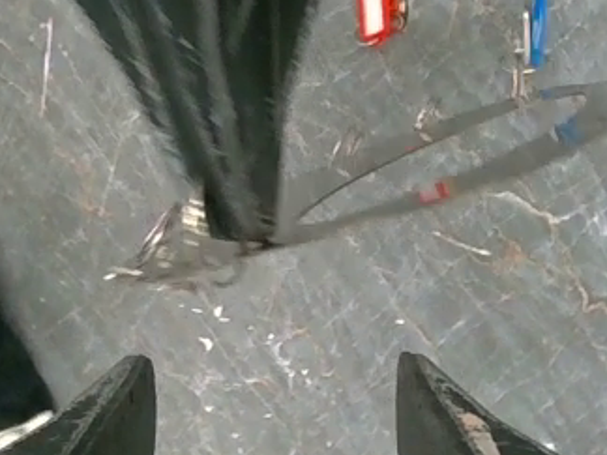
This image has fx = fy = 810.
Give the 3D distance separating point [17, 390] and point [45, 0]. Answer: 282 mm.
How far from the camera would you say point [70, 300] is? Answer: 598 mm.
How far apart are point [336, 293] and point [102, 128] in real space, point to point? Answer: 207 mm.
